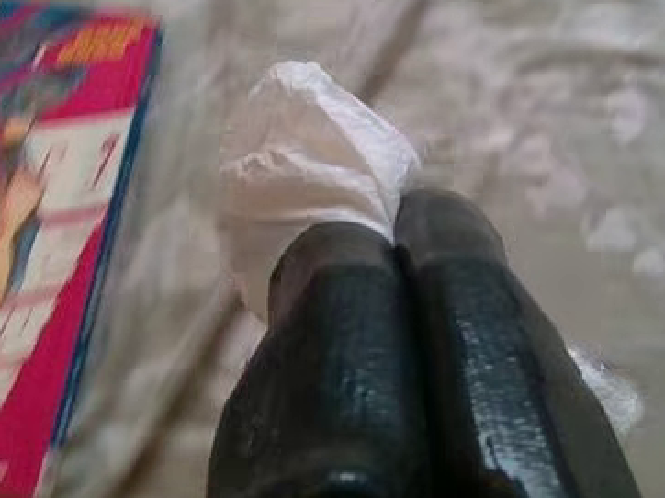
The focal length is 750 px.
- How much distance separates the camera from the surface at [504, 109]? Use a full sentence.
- The depth of the surface at [504, 109] is 36.7 centimetres.
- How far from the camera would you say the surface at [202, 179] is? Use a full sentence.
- Along the camera's viewing axis, the surface at [202, 179] is 33.6 centimetres out.
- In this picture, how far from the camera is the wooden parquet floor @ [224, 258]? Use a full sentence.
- This photo doesn't show any wooden parquet floor.
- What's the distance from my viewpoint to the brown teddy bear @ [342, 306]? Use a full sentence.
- No brown teddy bear in view, so I can't say.
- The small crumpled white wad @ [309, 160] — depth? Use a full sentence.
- The small crumpled white wad @ [309, 160] appears at a camera distance of 9.8 centimetres.
